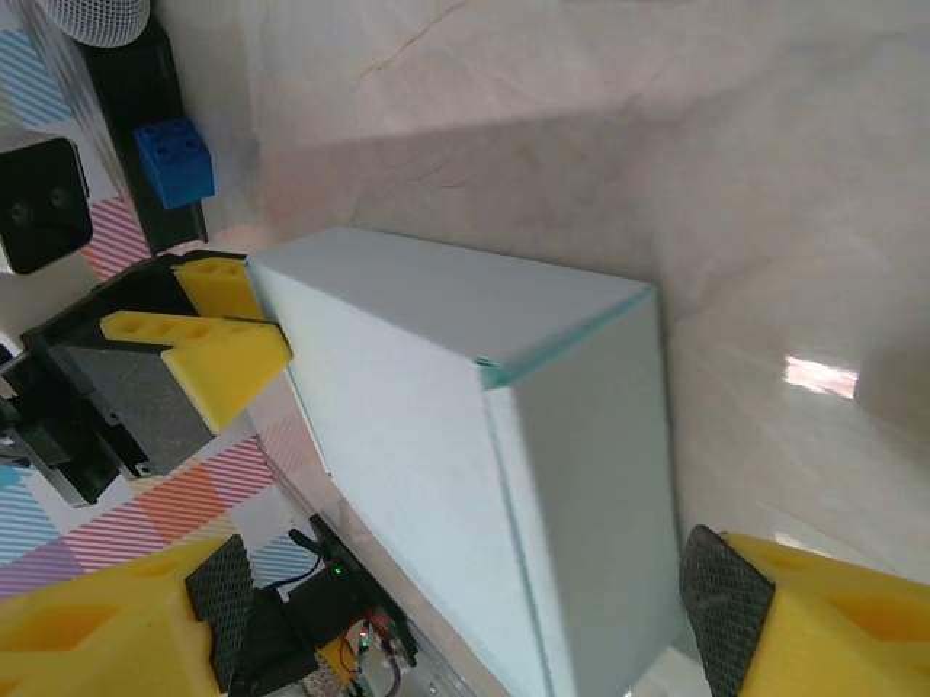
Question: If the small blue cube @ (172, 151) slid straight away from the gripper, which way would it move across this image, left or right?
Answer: left

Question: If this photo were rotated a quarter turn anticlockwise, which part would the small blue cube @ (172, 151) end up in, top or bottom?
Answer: bottom

